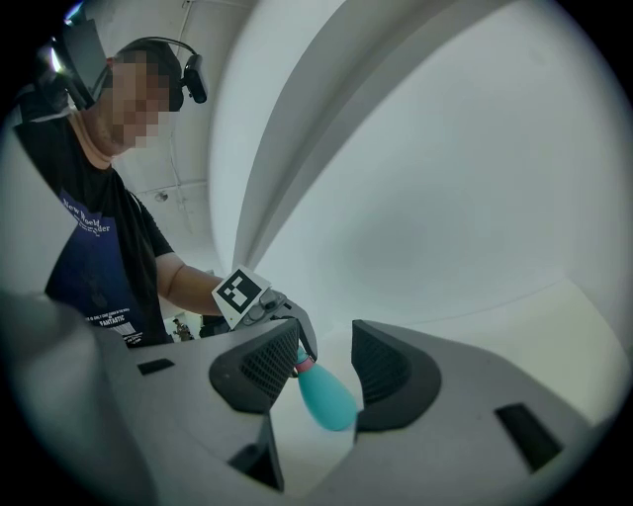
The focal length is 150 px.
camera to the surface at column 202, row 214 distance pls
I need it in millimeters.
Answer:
2533 mm.
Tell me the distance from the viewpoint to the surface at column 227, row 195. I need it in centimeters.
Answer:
83.8 cm.
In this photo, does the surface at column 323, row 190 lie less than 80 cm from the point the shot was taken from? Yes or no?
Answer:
Yes.
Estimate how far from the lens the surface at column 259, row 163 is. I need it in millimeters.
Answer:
472 mm.
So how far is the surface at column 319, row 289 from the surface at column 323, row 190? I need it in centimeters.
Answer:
40.0 cm.
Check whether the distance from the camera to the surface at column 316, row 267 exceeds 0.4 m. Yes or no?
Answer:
Yes.
